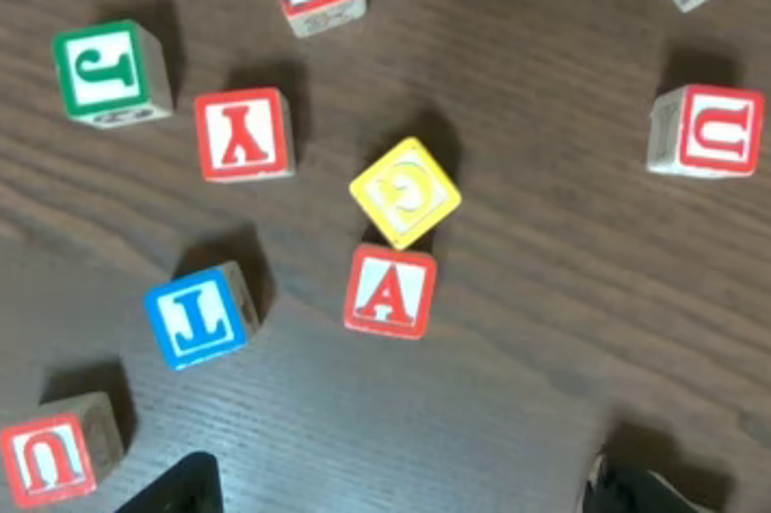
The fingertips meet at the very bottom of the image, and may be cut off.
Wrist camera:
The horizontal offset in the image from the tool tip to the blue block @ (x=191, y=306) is 7.5 centimeters to the left.
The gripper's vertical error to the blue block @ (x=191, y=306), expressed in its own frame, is 5.8 centimeters down.
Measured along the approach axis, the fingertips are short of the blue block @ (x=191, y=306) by 14.6 centimeters.
